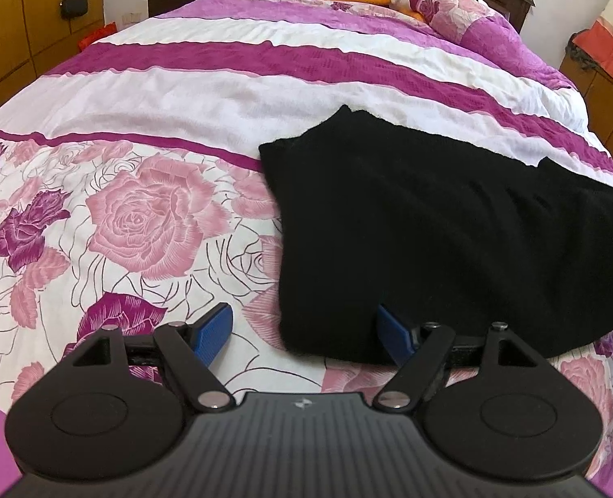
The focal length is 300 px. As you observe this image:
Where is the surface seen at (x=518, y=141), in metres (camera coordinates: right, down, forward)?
(0.300, -0.149, 0.335)

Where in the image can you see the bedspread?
(142,210)

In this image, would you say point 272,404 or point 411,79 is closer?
point 272,404

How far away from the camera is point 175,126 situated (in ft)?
0.895

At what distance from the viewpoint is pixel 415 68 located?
0.508m

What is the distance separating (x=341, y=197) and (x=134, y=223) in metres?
0.155

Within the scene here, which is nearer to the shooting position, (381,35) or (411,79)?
(411,79)

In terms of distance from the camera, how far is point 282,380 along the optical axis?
0.157 meters

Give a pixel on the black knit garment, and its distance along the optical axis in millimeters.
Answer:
[447, 235], 194 millimeters

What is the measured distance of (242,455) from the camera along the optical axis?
0.045m

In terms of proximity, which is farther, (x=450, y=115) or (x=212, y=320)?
(x=450, y=115)

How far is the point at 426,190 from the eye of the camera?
0.227m

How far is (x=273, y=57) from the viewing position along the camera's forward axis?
0.438 metres

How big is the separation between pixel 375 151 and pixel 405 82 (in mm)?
255

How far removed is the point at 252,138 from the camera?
276 mm

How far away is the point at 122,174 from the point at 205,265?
128 mm

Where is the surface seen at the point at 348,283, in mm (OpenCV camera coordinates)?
(24, 20, 172)

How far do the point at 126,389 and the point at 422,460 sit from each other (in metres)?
0.065

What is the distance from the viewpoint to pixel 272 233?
21.7 cm
